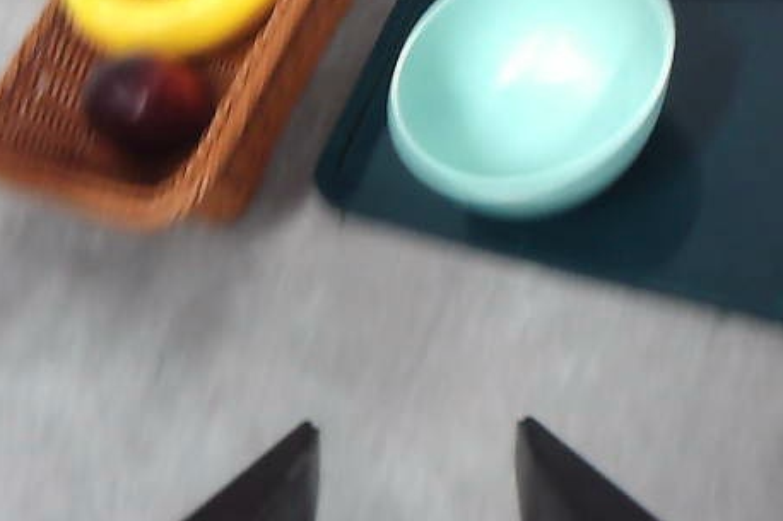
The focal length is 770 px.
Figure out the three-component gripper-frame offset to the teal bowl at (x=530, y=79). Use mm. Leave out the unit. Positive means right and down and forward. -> +57, -18, +282
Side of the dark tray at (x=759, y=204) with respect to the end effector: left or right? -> right
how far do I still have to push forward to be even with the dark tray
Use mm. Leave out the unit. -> 202
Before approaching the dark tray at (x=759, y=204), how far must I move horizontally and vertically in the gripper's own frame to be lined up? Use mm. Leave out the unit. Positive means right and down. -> +142, +22
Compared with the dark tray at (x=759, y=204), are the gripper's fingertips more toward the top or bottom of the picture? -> bottom
